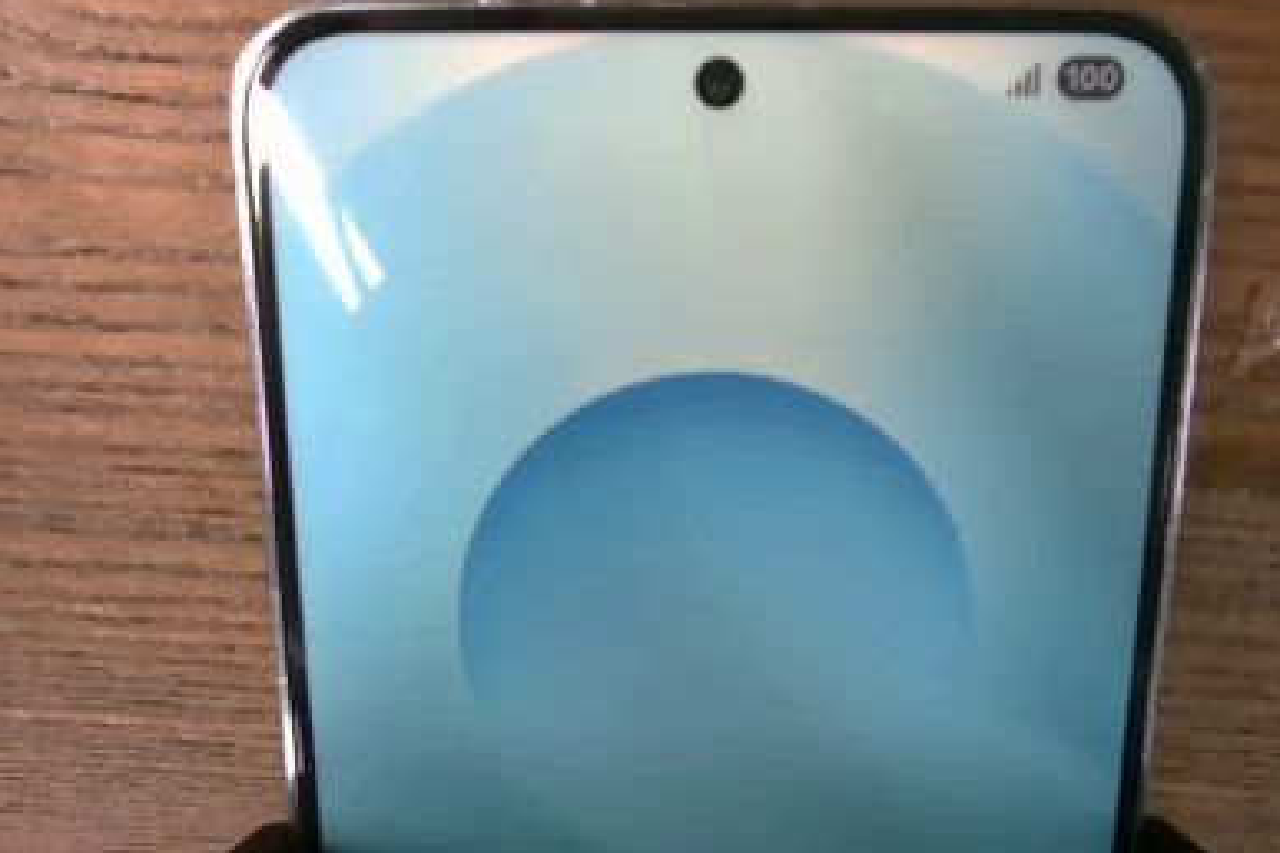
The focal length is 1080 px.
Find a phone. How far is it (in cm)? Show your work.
Pixel: (724, 270)
Edge pixels: (273, 549), (1168, 549)
Size in pixels = 1168 − 273 = 895 px
Real size ≈ 6.6 cm
Depth = focal length × real size / size in pixels = 1080 × 6.6 / 895 = 8.0 cm
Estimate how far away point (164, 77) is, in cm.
8.5
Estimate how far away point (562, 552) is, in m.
0.079
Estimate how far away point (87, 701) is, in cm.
9.7
